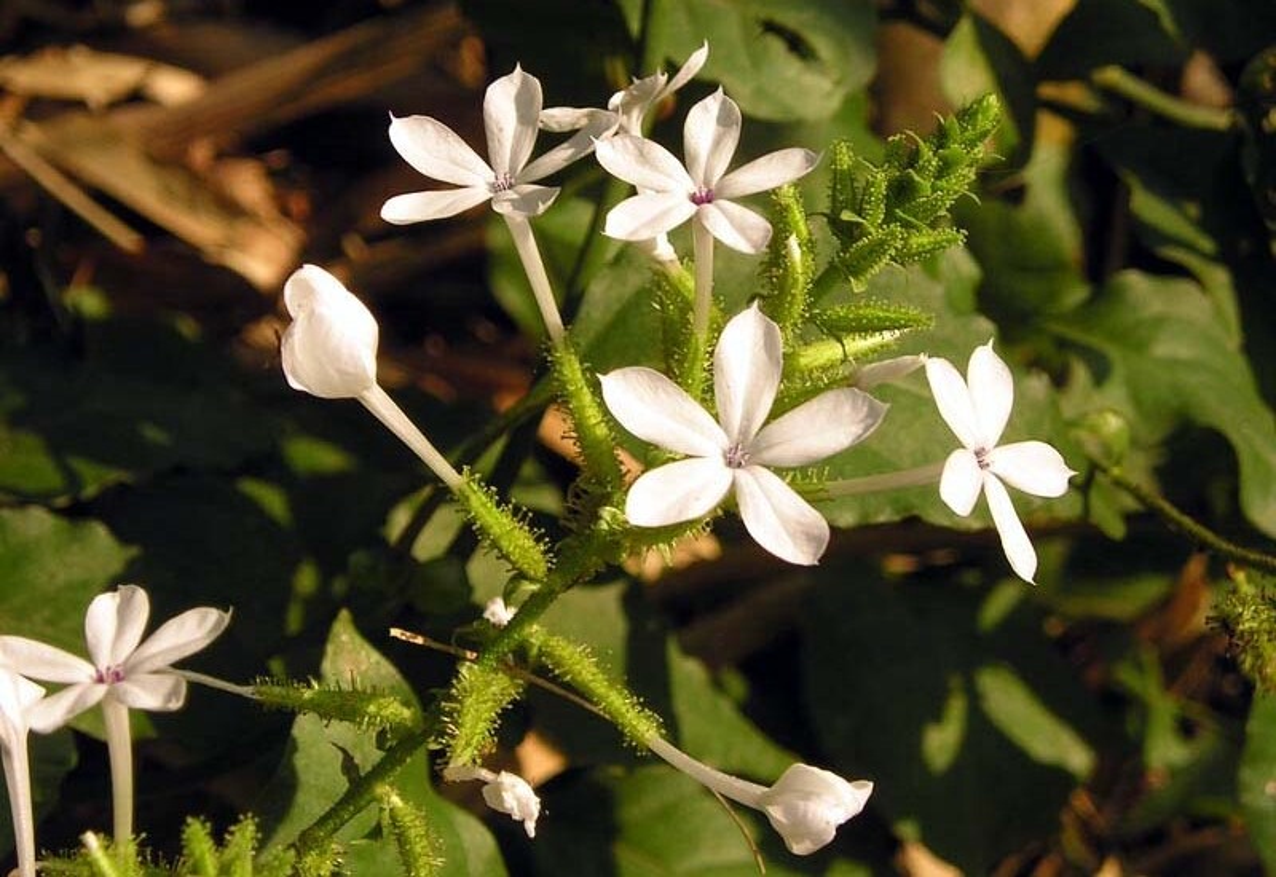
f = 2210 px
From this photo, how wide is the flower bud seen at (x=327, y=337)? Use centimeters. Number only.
0.8
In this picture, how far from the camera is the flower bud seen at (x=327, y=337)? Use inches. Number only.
7.4
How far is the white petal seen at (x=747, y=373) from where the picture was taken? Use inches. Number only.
7.3
